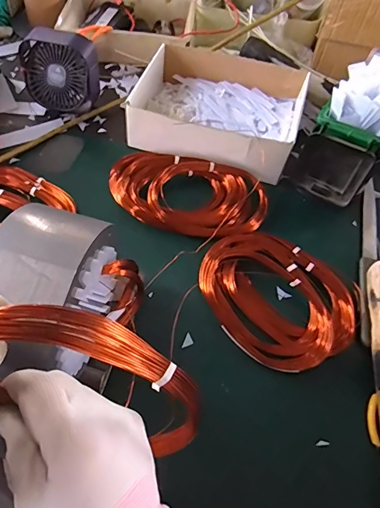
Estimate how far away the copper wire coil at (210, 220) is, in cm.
55.7
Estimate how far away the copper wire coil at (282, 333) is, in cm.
47.3
